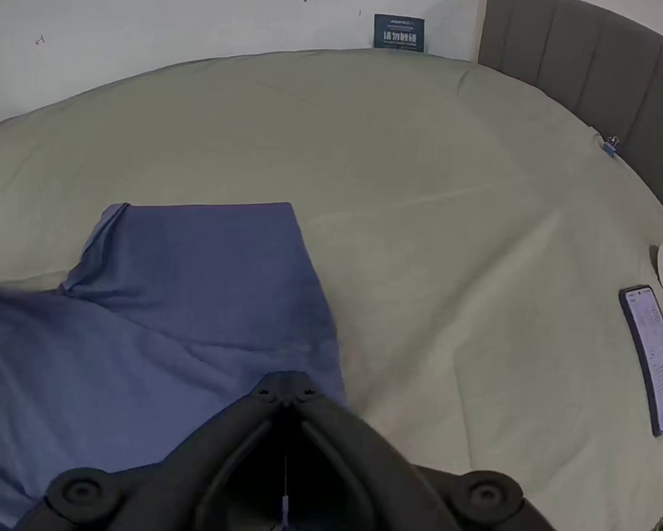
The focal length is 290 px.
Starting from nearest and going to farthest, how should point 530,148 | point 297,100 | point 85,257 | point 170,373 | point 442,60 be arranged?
point 170,373, point 85,257, point 530,148, point 297,100, point 442,60

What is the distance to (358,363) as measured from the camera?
0.18 m

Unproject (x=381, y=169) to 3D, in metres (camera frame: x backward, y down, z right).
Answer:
(-0.302, -0.102, 0.056)

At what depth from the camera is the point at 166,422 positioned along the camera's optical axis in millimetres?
137

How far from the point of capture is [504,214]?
0.879 ft

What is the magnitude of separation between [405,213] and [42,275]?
1.188ft

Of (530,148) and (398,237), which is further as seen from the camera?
(530,148)

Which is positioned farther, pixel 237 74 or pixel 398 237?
pixel 237 74

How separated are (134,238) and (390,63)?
69.9cm

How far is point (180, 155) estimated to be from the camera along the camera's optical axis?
12.37 inches

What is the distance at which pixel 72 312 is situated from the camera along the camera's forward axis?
0.523 feet

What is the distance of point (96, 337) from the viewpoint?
15.4 cm

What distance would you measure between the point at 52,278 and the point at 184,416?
198mm

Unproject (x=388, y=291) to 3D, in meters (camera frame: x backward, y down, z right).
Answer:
(-0.212, 0.019, 0.042)

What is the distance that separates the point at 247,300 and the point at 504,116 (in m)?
0.52

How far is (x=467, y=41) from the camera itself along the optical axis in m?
0.77

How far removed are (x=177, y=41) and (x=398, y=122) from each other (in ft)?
2.68

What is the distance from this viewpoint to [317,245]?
0.767 feet

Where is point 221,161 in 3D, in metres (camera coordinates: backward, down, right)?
(-0.306, -0.119, -0.125)

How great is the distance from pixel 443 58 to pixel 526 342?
0.90 metres

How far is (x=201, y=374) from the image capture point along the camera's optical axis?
15.6cm

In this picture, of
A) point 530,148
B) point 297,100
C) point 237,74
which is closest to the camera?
point 530,148

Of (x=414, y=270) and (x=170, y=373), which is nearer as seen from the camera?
(x=170, y=373)
